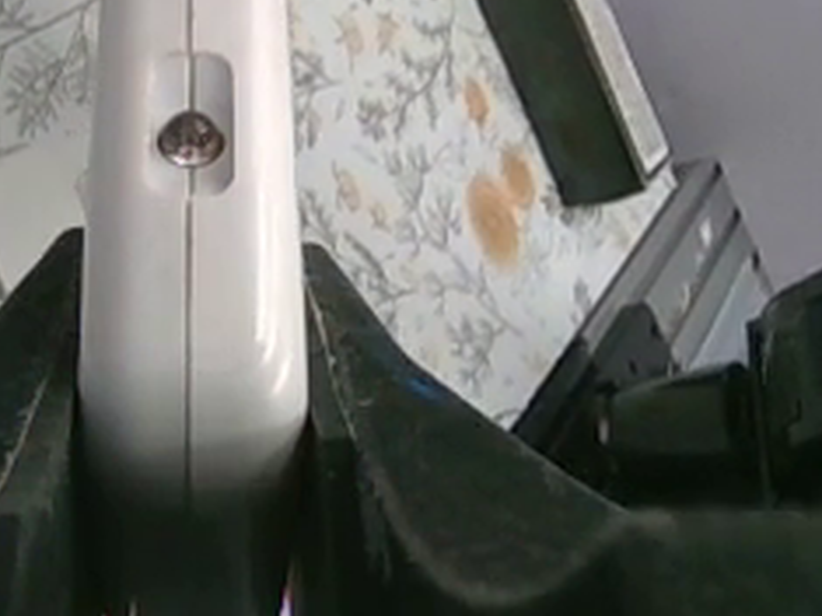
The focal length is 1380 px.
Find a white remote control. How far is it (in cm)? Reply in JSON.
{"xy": [194, 299], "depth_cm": 9.7}
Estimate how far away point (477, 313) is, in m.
0.527
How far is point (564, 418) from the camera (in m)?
0.546
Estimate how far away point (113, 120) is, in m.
0.107
